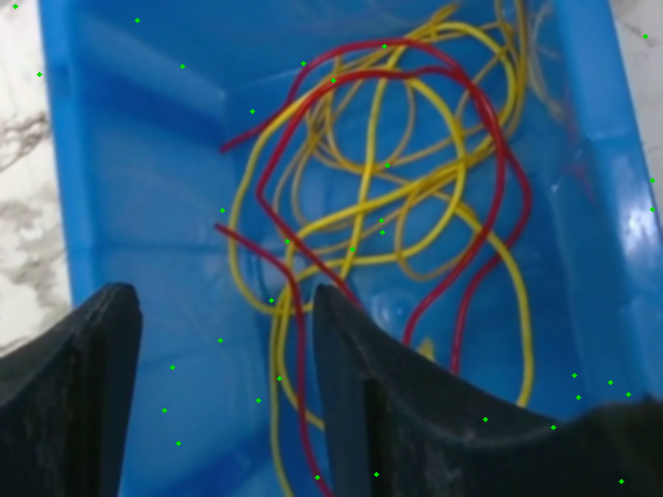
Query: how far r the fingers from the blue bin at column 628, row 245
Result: 8.9 centimeters
